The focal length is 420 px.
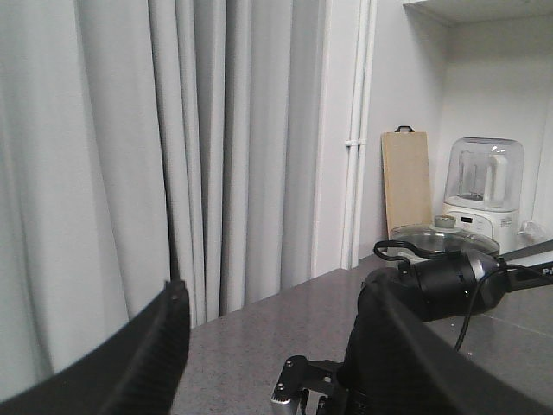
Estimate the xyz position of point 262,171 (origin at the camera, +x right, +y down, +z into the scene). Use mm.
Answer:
(-32, -41, 927)

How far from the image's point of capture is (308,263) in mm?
1102

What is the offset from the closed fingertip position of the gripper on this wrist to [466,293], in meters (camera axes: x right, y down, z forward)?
(0.168, 0.058, 0.264)

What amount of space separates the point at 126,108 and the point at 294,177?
1.453 ft

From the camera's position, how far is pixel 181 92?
2.452 feet

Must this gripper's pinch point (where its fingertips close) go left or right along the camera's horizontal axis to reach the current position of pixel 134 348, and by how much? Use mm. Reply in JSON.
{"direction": "left", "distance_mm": 25}

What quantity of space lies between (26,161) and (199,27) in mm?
366

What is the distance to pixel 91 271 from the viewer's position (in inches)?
25.72

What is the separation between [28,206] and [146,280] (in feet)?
0.822

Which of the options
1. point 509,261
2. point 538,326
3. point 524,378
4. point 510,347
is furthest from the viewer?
point 538,326

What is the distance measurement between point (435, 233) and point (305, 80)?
0.479m

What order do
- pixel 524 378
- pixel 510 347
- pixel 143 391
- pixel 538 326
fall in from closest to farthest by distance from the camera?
pixel 143 391, pixel 524 378, pixel 510 347, pixel 538 326

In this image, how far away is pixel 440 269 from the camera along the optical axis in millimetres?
397

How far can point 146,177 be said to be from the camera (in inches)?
29.03

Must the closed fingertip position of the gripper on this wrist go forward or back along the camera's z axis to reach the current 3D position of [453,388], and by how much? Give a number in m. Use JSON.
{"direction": "back", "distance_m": 0.047}

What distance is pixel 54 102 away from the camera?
0.585 metres

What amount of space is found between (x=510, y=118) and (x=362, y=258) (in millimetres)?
636

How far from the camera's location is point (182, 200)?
78.0cm

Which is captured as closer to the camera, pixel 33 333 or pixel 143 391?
pixel 143 391

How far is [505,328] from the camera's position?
85.9 centimetres

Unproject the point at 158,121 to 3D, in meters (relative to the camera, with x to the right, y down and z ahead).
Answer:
(-0.205, -0.119, 0.740)

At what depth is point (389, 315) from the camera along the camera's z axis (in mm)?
95

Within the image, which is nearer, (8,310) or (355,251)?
(8,310)

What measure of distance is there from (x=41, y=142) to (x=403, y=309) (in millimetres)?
610

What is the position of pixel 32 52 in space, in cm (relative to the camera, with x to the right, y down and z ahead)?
(-32.0, -18.1, 56.3)

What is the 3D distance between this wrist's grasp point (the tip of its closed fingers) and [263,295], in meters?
0.904

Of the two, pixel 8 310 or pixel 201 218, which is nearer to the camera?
pixel 8 310
